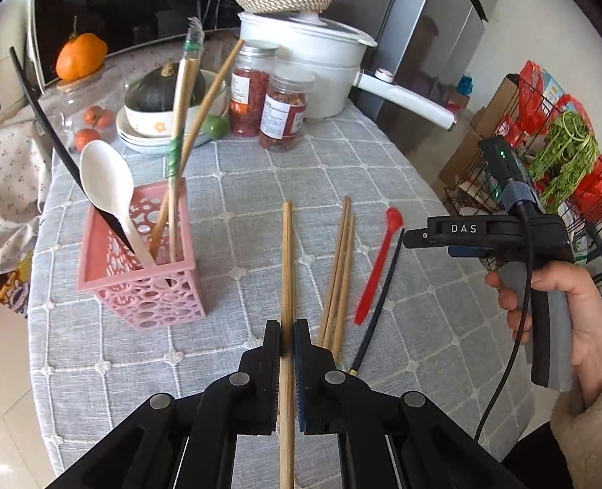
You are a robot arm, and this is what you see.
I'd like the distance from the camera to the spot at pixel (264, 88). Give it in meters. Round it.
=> 0.30 meters.
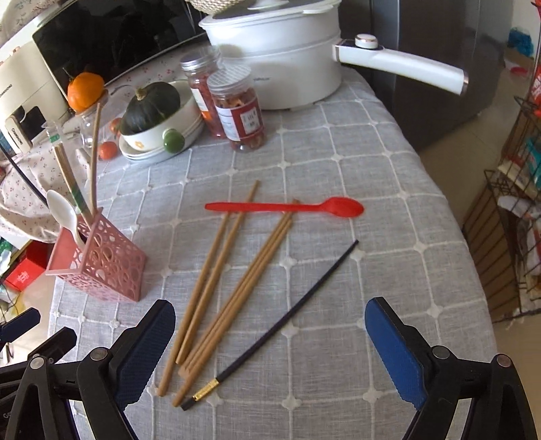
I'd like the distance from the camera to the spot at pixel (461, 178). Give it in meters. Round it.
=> 0.62 meters.
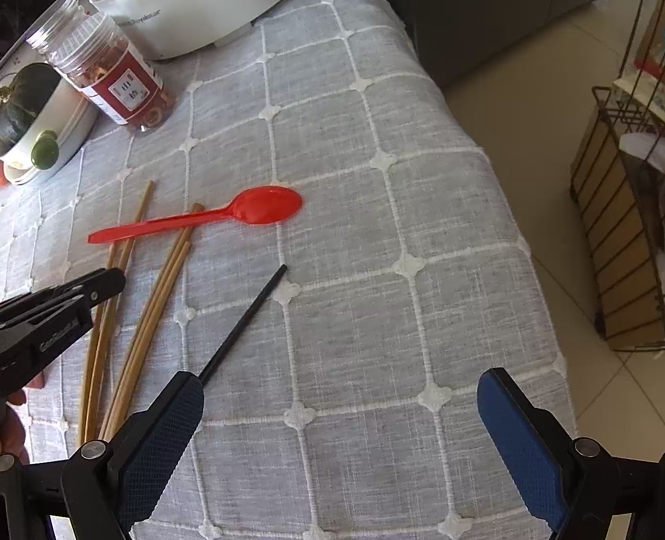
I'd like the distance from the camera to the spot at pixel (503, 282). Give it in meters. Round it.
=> 0.18 meters.
